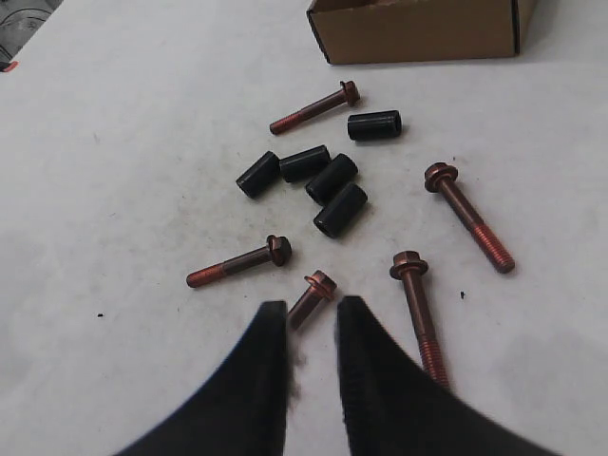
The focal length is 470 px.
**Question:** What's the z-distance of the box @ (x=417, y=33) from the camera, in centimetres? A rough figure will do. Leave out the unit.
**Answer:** 32

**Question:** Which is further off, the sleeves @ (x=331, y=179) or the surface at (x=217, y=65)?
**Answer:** surface at (x=217, y=65)

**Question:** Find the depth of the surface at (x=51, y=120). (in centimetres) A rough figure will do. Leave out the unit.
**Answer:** 53

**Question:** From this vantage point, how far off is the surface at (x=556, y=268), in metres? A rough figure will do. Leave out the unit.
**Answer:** 0.22

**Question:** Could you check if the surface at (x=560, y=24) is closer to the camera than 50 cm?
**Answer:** yes

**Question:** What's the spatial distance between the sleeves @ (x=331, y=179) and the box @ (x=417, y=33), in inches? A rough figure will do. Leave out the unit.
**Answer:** 5

